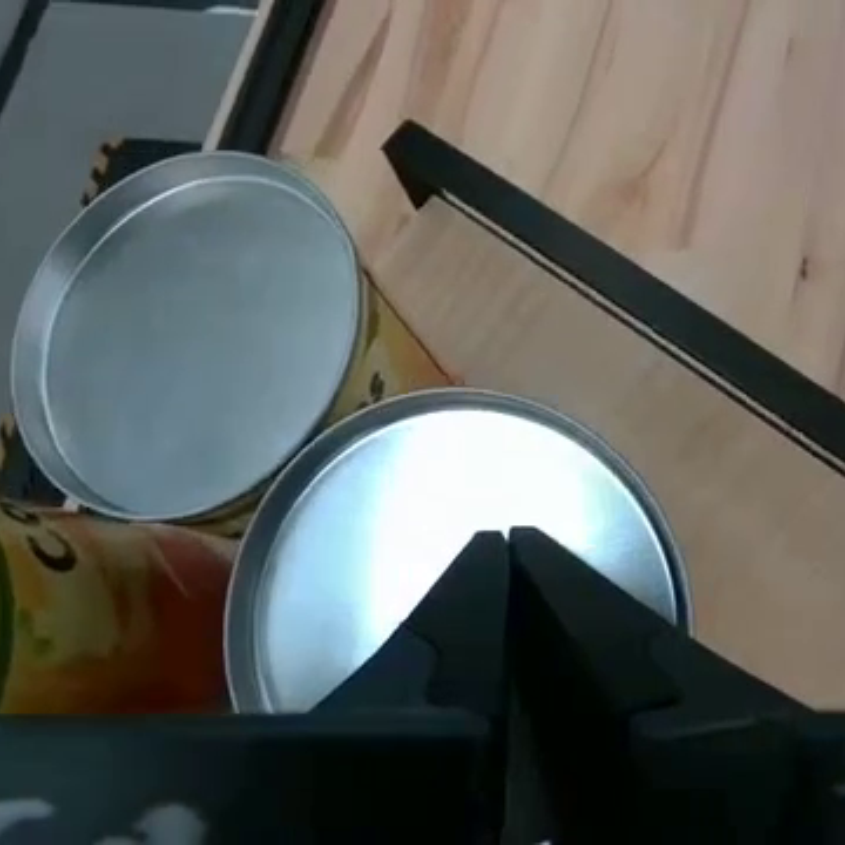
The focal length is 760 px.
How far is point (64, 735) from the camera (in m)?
0.035
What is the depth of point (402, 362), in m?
0.147
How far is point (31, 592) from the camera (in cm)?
14.6
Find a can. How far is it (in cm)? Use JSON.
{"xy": [210, 332], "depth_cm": 13.0}
